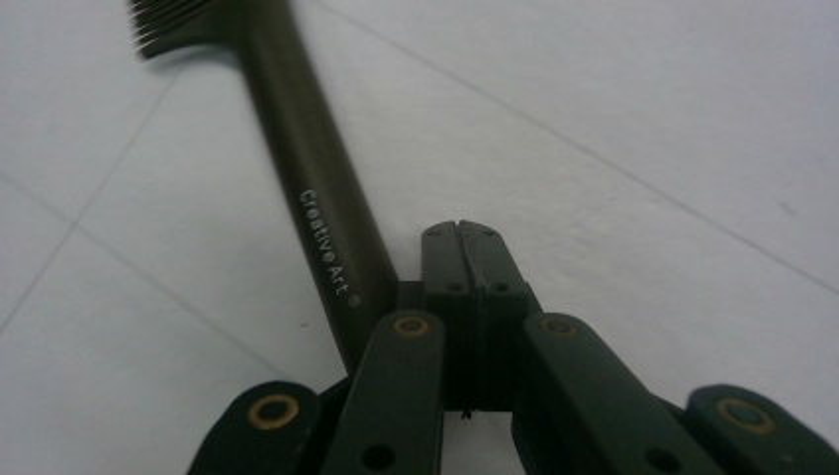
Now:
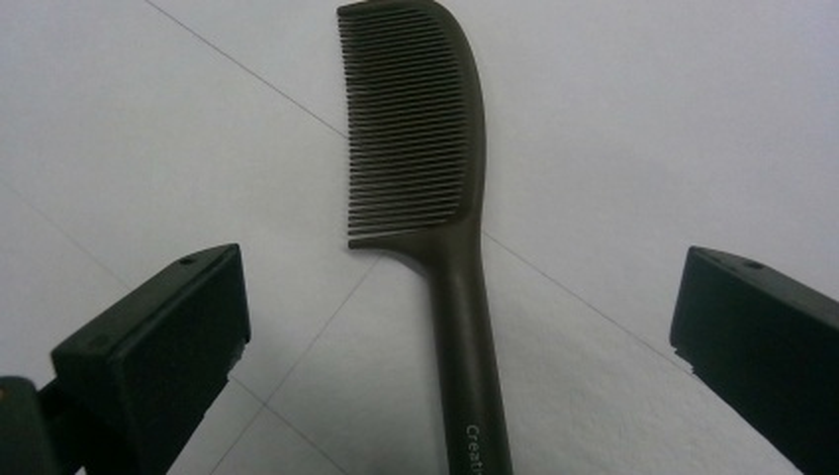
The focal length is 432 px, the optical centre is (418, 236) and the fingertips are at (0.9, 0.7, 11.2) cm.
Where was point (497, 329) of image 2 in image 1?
[342, 105]
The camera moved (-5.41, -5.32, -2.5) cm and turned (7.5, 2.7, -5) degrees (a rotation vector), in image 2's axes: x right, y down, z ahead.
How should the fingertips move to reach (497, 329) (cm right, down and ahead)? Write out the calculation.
Match in image 1: (342, 105)
Lens distortion: small
Without the rotation = (342, 105) rotated by (-7.5, -2.7, 5) degrees = (333, 157)
Disparity in y = 157 - 329 = -172 px
Pixels from centre = 157 - 236 = -79 px
Depth = (focal length · move down - pixels from centre · move ahead) / disparity = (432 · (-5.32) - (-79) · (-2.5)) / (-172) = (-2298.24 - 197.5) / (-172) = -2495.74 / (-172) = 14.5 cm
Right of the camera = (x - centre x) · depth / focal length = (497 - 418) · 14.5 / 432 = 2.7 cm
Down from the camera = (y - centre y) · depth / focal length = (329 - 236) · 14.5 / 432 = 3.1 cm
Offset = (right, down, depth) - fingertips = (2.7, 3.1, 14.5) - (0.9, 0.7, 11.2) = (1.8, 2.4, 3.3) cm
Between the fingers? no
